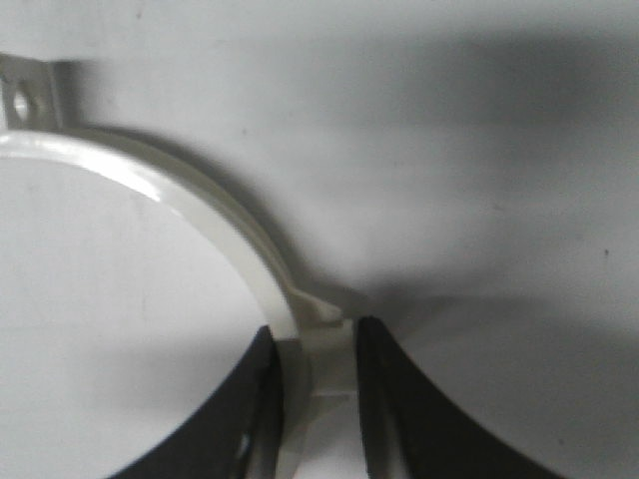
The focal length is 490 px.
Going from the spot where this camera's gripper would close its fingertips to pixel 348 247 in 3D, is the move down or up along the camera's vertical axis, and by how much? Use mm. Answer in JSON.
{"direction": "up", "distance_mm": 27}

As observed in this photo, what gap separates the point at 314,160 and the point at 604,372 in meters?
0.097

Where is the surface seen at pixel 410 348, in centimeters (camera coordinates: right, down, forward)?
(2.6, 3.3, 13.4)

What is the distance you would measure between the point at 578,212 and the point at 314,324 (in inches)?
2.87

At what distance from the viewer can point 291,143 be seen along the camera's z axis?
12.3cm

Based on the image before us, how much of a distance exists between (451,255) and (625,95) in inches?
2.21

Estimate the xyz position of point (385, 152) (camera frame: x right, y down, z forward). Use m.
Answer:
(0.017, -0.019, 0.123)

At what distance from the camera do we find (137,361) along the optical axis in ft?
0.450

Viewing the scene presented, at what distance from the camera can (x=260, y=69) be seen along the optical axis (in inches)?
4.72

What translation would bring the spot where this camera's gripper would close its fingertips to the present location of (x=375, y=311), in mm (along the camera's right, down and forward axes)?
(13, -9, 15)

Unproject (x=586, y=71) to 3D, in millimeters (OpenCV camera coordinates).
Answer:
(65, -37, 118)

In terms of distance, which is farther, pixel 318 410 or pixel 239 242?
pixel 318 410

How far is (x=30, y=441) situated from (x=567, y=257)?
0.518ft

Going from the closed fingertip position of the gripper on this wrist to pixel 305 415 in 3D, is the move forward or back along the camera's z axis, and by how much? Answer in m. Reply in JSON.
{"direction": "back", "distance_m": 0.026}

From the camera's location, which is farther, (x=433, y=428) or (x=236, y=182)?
(x=236, y=182)

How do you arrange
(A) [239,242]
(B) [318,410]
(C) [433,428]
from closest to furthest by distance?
(C) [433,428] < (A) [239,242] < (B) [318,410]

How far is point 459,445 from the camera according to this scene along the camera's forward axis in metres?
0.067

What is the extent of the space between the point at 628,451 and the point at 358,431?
0.363 ft

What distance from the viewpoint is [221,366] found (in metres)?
0.136

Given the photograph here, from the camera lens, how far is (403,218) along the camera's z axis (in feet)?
0.415

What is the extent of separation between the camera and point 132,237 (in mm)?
128

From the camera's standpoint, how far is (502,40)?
118mm

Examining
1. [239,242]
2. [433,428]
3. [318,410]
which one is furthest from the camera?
[318,410]

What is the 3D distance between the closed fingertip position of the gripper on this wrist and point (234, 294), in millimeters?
32

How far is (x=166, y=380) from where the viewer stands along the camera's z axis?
0.138 metres

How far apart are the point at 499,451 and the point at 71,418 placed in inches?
4.86
